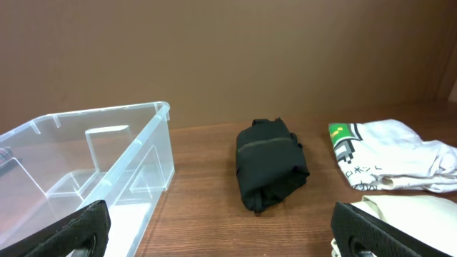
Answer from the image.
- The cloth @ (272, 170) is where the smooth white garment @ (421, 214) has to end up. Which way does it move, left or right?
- left
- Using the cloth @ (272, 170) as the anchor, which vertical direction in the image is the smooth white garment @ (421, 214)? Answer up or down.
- down
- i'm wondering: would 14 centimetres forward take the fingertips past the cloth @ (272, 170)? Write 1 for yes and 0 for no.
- 0
